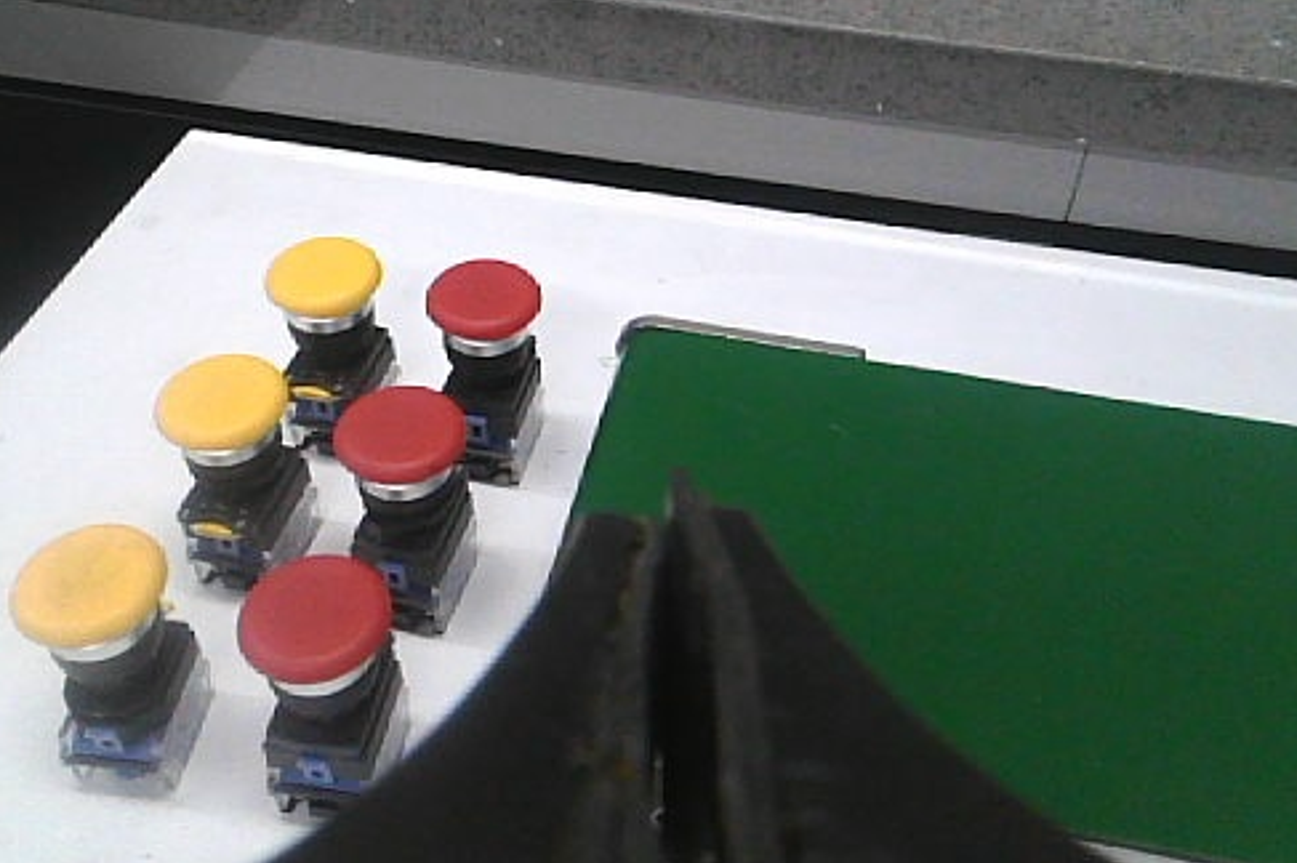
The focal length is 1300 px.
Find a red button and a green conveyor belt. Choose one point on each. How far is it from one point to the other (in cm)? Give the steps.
Red button: pixel (312, 621), depth ≈ 33.5 cm
Green conveyor belt: pixel (1218, 635), depth ≈ 34.5 cm
Difference across the image ≈ 23.5 cm
Depth difference = 34.5 - 33.5 = 1.0 cm
Total distance = √(difference across the image² + depth difference²) = √(23.5² + 1.0²) = 23.5 cm
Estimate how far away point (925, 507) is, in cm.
37.5
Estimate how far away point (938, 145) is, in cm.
57.0
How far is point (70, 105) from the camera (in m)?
0.650
